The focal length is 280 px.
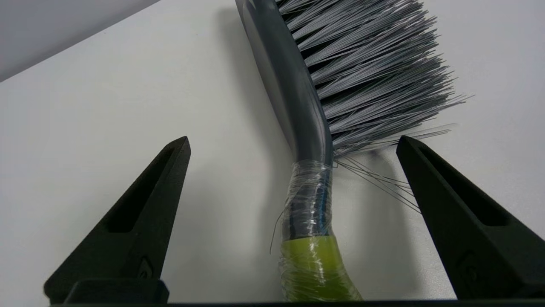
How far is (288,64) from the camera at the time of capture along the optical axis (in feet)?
0.369

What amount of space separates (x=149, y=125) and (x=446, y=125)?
0.540 ft

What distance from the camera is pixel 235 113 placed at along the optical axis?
0.159 m

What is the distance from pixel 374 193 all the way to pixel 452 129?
2.17 inches

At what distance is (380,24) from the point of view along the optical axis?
0.119 metres

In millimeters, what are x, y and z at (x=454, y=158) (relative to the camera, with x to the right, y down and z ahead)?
(88, 1, 135)

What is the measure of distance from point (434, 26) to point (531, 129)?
0.081 meters

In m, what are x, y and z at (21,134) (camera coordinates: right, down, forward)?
(-0.158, -0.014, 0.168)

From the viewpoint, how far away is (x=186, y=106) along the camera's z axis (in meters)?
0.165

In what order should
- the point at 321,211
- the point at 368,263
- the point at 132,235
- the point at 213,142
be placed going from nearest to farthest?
1. the point at 132,235
2. the point at 321,211
3. the point at 368,263
4. the point at 213,142

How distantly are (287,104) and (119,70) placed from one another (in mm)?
135

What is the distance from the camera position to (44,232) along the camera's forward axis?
0.141 meters

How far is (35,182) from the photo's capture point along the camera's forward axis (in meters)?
0.154

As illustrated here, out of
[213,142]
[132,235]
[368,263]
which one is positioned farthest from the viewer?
[213,142]

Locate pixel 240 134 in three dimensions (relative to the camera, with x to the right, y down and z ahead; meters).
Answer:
(-0.020, -0.012, 0.153)

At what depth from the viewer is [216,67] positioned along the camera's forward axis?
17.5cm

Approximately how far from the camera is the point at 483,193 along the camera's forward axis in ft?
0.277

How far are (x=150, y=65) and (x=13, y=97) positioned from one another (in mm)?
93

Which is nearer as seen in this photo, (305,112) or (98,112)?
(305,112)

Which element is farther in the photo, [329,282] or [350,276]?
[350,276]

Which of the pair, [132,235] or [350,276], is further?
[350,276]

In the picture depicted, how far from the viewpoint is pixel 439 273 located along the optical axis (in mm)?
116

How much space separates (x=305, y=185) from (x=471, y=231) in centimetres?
5.2
